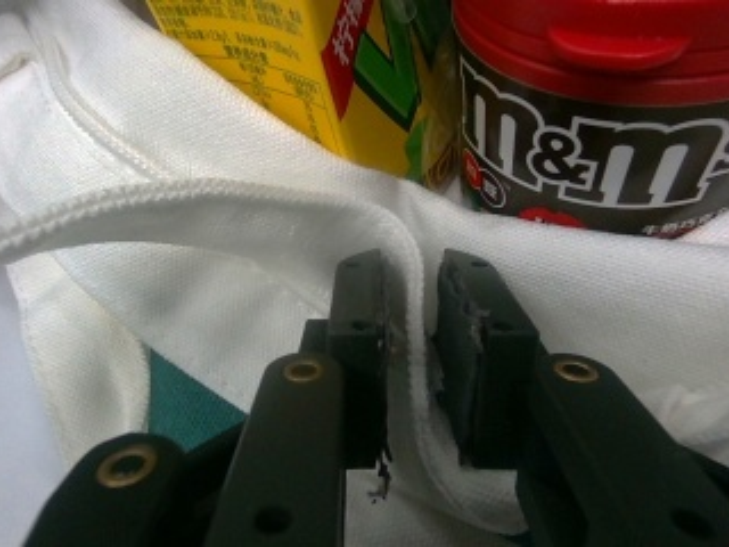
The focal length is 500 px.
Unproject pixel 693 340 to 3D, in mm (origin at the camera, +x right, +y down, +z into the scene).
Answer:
(55, 11, 82)

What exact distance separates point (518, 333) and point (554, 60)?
0.041m

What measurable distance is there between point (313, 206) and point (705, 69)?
5.9 centimetres

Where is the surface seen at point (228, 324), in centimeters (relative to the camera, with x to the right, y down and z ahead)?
(-2.6, 1.0, 9.5)

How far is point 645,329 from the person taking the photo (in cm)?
8.3

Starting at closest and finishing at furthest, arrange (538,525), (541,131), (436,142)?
(538,525)
(541,131)
(436,142)

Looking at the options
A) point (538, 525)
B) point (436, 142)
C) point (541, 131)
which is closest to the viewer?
point (538, 525)

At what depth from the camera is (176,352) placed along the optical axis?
0.095 meters

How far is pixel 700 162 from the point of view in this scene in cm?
8.1

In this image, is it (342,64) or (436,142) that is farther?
(436,142)

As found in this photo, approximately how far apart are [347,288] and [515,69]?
0.044 m

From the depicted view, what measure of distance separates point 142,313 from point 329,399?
51 millimetres

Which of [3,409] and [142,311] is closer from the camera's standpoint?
[142,311]

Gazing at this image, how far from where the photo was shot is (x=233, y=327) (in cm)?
9.5

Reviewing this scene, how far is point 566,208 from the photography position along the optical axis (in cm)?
9.5

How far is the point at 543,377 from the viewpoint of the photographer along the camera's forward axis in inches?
2.54

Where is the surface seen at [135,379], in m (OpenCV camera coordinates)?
(-0.053, 0.025, 0.115)

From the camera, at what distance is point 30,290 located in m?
0.122

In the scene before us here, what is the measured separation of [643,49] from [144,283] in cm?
8.8

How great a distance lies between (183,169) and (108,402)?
5.1 centimetres

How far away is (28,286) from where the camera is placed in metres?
0.123

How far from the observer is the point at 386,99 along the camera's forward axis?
100 mm

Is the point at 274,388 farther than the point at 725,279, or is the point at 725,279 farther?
the point at 725,279
